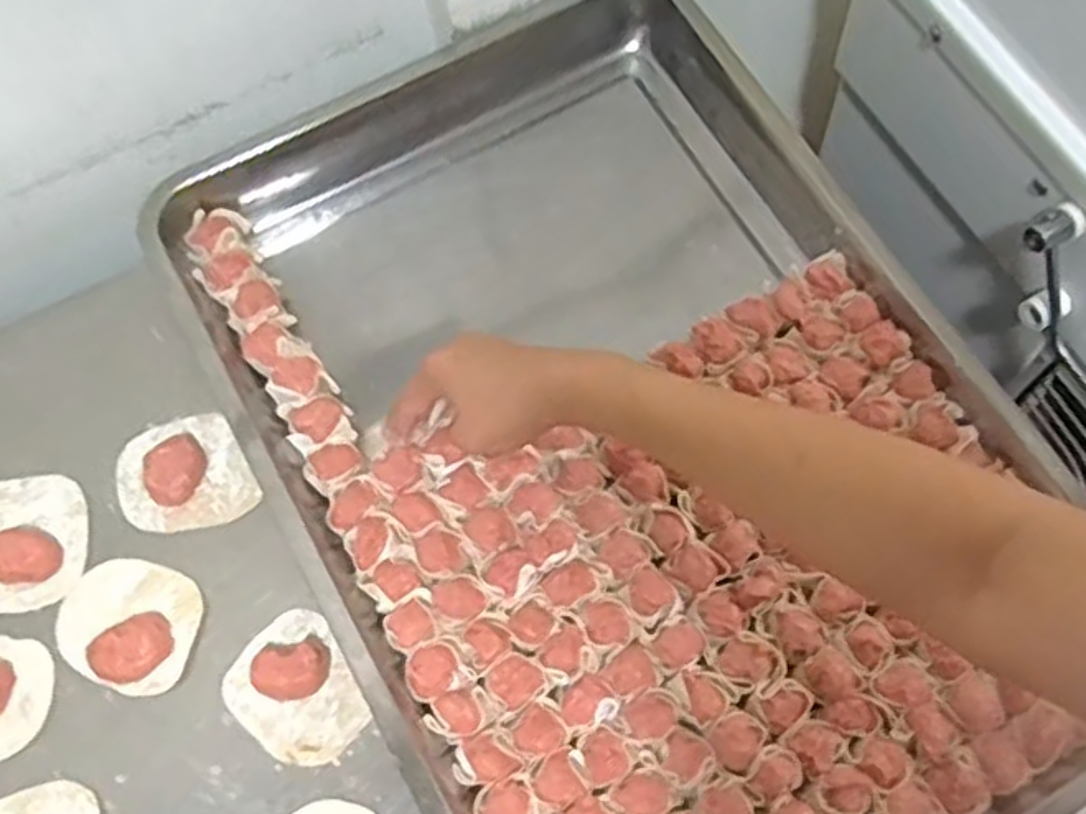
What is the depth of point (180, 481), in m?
0.564
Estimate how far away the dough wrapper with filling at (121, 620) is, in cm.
54.3
